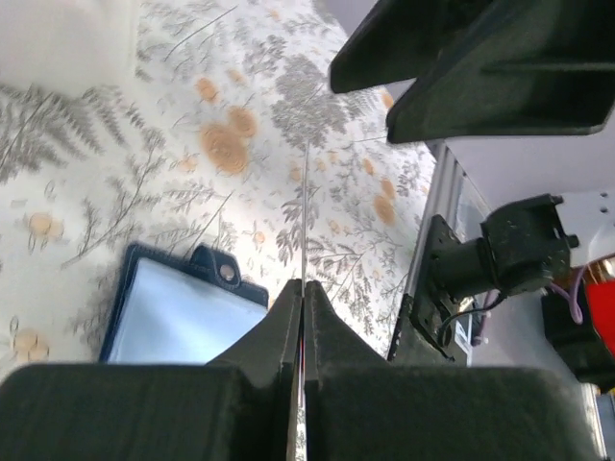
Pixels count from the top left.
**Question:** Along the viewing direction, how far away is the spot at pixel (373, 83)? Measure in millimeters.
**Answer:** 175 millimeters, roughly.

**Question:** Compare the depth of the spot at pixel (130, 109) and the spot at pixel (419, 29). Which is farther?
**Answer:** The farther one is the spot at pixel (130, 109).

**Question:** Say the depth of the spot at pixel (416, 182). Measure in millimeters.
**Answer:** It's roughly 583 millimeters from the lens.

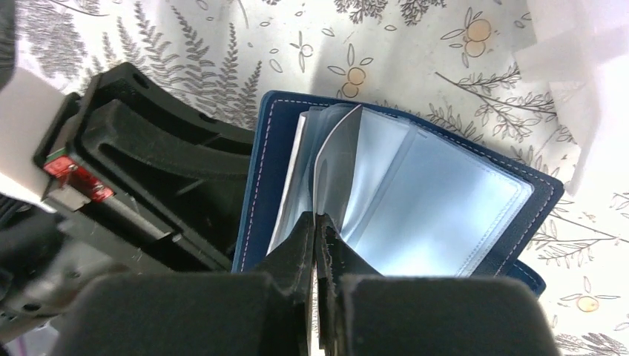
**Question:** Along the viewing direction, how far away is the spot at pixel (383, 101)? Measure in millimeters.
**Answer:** 171 millimeters, roughly.

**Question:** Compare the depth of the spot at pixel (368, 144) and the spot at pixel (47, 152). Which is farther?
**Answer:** The farther one is the spot at pixel (368, 144).

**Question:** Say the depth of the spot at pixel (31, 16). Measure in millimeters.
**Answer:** It's roughly 238 millimeters from the lens.

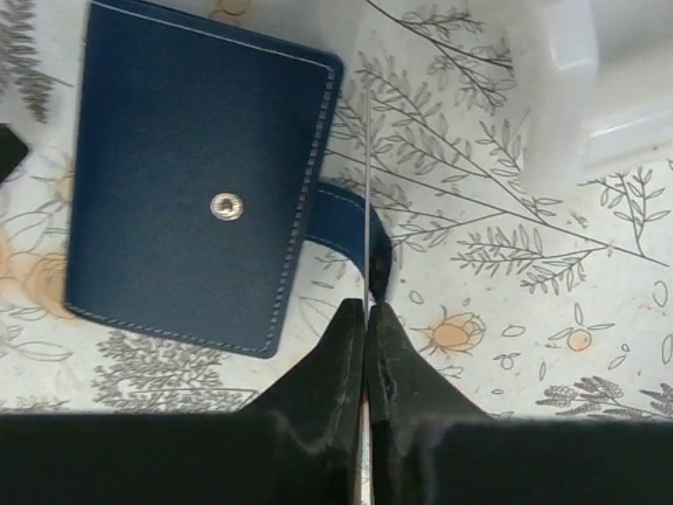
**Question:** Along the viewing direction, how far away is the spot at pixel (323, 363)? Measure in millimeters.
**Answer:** 101 millimeters, roughly.

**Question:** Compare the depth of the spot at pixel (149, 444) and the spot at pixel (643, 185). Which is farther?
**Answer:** The farther one is the spot at pixel (643, 185).

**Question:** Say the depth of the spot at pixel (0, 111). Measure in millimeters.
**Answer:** It's roughly 195 millimeters from the lens.

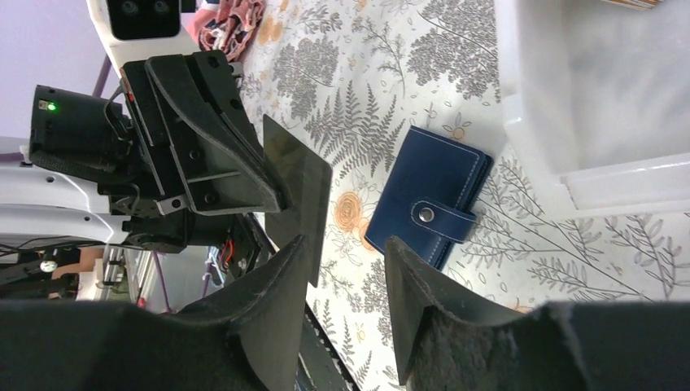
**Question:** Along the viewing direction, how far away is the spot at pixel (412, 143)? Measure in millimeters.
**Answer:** 281 millimeters, roughly.

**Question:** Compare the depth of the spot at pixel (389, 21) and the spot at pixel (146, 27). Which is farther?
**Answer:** The farther one is the spot at pixel (389, 21).

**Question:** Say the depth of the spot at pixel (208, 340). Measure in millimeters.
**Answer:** It's roughly 47 millimeters from the lens.

